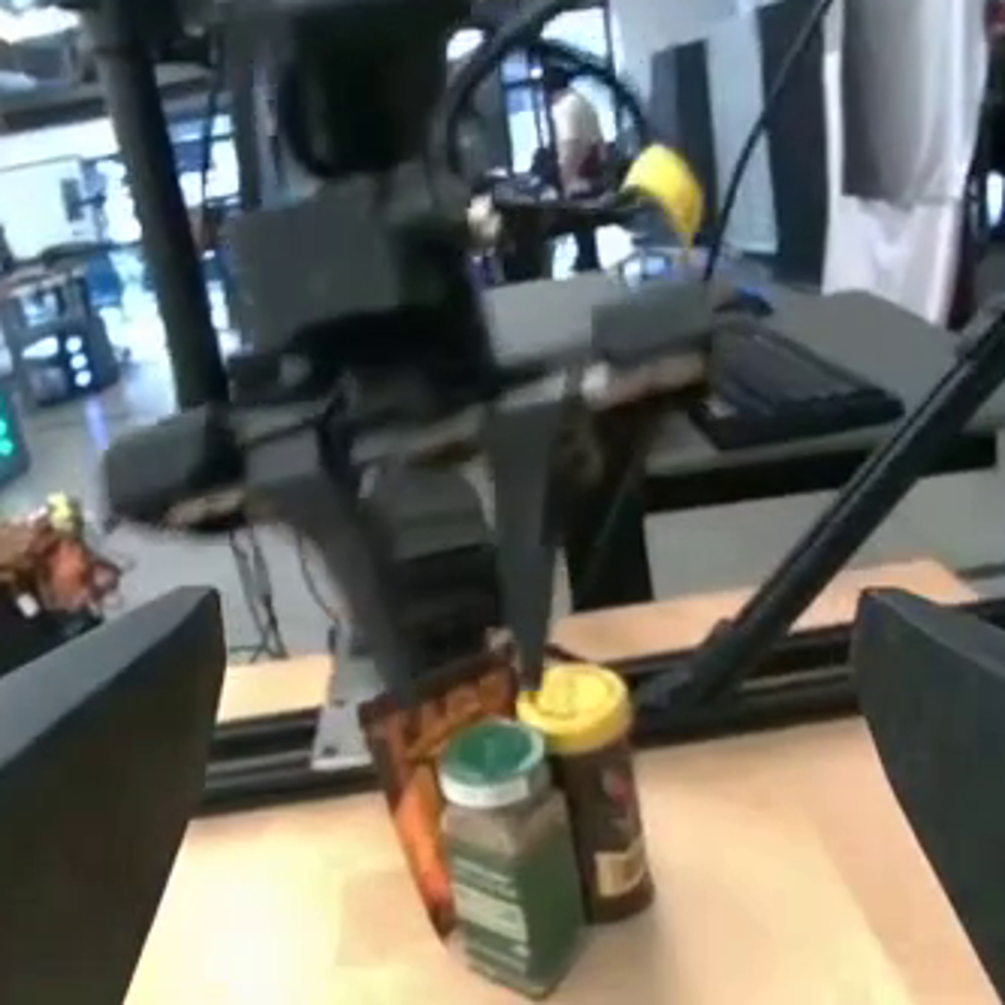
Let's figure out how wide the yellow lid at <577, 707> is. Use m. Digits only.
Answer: 0.049
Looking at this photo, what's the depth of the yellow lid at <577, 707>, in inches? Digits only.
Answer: 16.3
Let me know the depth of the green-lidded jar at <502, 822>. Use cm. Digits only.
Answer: 38.2
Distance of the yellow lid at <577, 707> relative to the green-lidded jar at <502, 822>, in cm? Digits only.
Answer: 6.0
